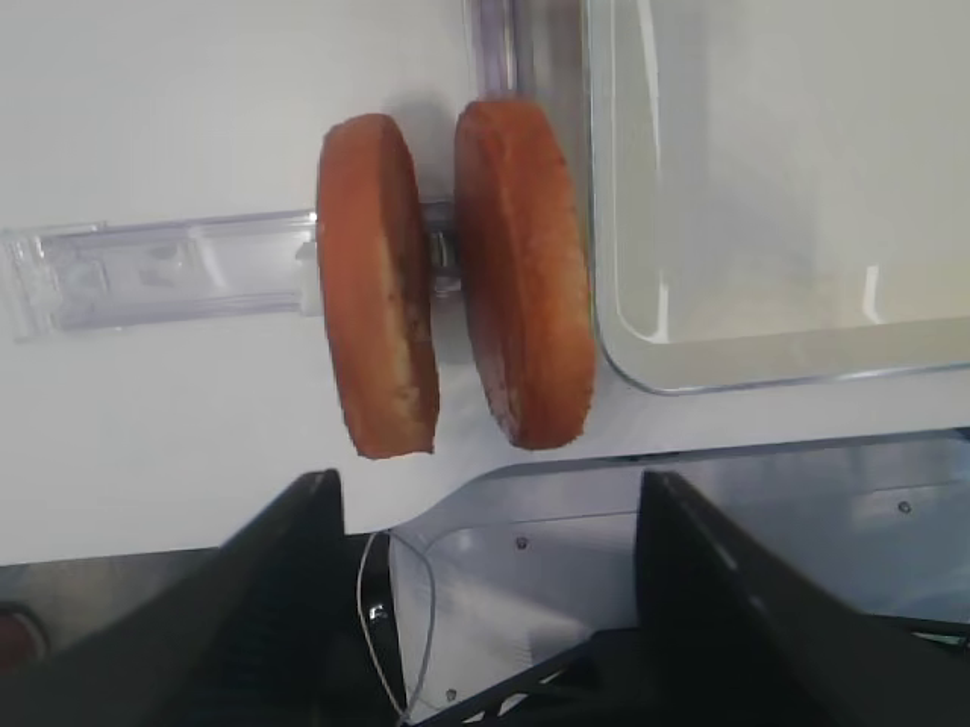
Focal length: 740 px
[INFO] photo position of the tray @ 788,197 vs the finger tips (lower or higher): higher
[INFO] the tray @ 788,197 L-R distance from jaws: right by 10.7 cm
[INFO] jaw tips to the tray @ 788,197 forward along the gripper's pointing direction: 15.7 cm
